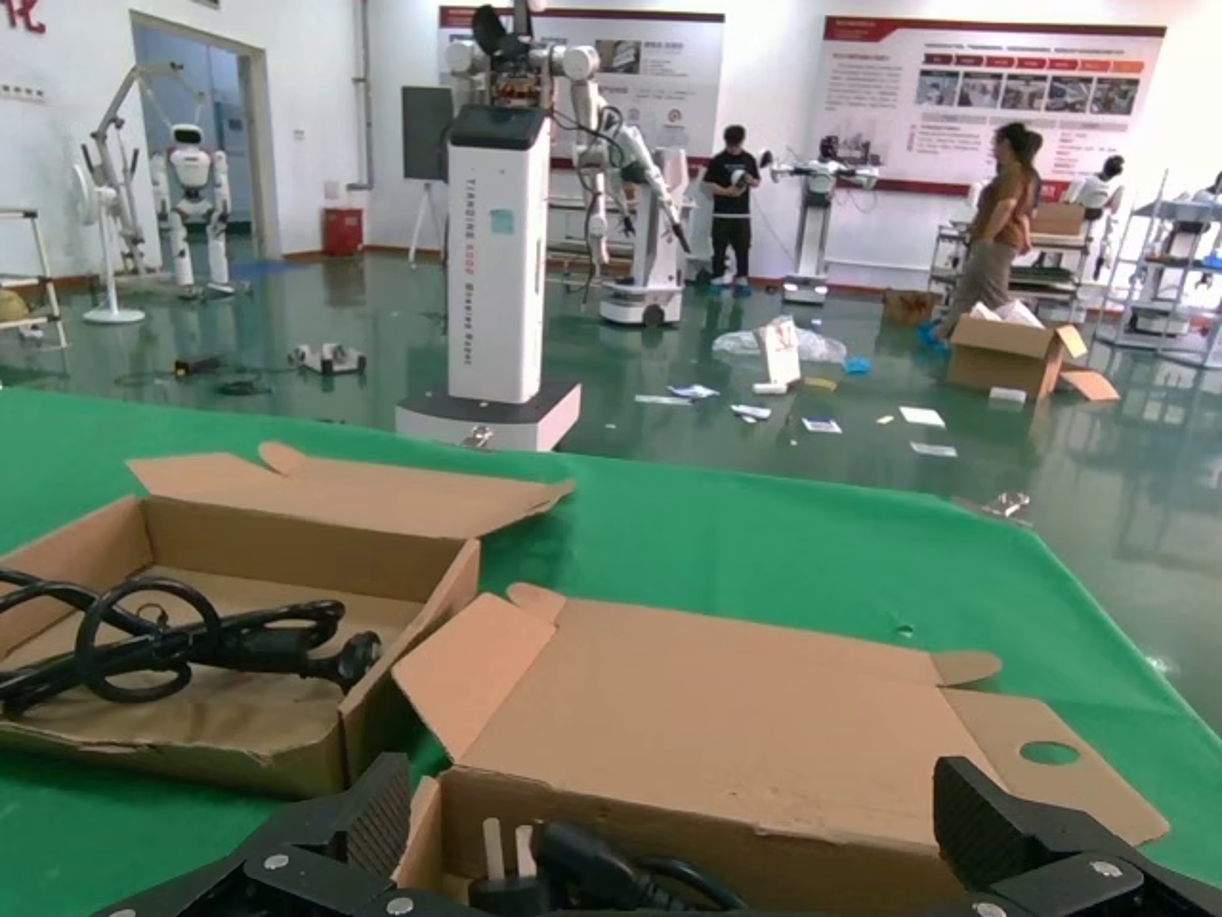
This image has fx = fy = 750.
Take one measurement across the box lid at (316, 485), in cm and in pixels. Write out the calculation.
True size ≈ 30.8 cm
Edge pixels: (131, 461), (534, 514)
Size in the image = sqrt((534 - 131)^2 + (514 - 461)^2) = 406 px
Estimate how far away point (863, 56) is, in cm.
613.3
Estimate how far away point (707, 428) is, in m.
3.472
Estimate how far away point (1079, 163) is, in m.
5.964
